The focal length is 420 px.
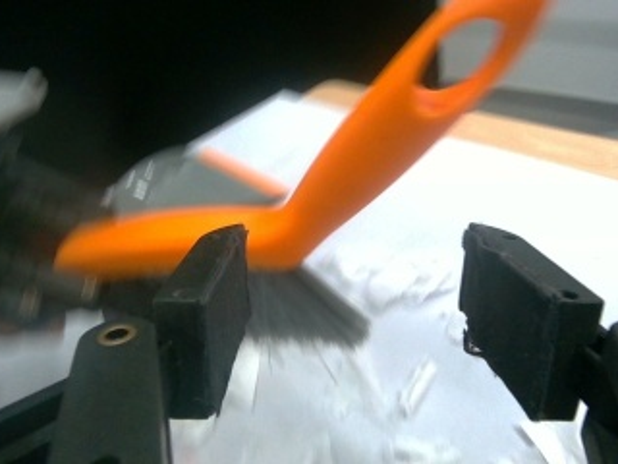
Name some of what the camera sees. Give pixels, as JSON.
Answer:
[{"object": "brush", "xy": [364, 165]}]

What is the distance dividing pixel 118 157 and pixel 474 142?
0.524m

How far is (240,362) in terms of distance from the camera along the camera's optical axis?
29.8cm

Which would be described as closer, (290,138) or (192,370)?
(192,370)

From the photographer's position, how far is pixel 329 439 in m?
0.246

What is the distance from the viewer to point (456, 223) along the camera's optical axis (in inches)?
14.19

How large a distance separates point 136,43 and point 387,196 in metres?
0.460

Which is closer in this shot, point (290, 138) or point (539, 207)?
point (539, 207)

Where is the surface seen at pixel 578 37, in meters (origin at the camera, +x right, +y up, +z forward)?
(0.798, 0.576, 1.218)

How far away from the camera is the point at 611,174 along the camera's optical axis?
39.2cm

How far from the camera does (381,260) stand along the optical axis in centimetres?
34.5

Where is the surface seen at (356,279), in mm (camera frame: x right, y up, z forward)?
(38, -38, 336)

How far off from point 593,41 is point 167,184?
132.9 cm

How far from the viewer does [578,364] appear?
0.230 feet

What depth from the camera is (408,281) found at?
1.053 feet

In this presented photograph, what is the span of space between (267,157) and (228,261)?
435 mm

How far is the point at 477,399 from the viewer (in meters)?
0.246

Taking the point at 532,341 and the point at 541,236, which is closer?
the point at 532,341
